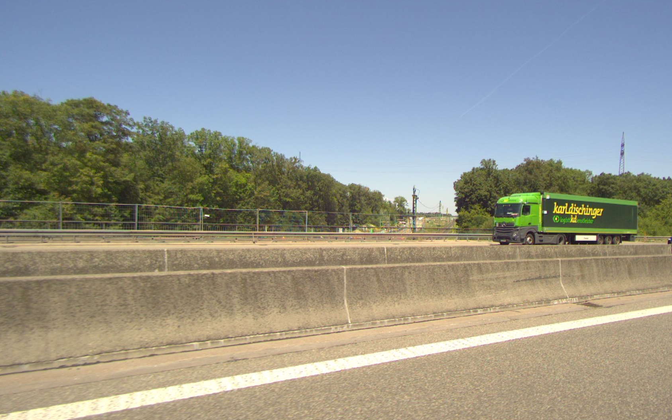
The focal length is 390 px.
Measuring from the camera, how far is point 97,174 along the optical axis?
191 feet

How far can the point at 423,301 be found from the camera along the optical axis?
620 cm

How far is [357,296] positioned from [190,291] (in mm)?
2261

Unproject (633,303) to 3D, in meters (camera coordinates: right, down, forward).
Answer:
(5.70, 1.72, 7.23)

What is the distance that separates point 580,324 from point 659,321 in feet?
4.61

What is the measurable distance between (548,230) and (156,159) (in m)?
74.4

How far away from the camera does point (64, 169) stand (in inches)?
2184

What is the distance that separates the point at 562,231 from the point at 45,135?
61674 millimetres

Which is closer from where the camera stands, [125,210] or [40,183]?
[40,183]

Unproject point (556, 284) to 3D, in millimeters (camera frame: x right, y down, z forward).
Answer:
(4490, 1459, 7753)

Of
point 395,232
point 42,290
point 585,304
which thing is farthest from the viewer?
point 395,232

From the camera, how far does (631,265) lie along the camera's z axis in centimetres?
927

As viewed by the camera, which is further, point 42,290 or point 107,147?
point 107,147

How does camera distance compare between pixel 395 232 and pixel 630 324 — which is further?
pixel 395 232

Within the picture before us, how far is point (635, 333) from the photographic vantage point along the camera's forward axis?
17.1ft

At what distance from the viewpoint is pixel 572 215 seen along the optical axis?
30501mm

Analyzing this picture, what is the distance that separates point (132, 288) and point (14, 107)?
64796 millimetres

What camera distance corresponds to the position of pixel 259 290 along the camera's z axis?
5084 mm

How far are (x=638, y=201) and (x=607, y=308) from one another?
122 ft

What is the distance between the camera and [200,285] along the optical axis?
4.74 m

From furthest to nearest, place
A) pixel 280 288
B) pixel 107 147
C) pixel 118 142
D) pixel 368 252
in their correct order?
pixel 118 142 → pixel 107 147 → pixel 368 252 → pixel 280 288

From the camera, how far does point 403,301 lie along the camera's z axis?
19.5 feet

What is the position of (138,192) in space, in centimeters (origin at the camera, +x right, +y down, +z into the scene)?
(-3495, -297, 7171)
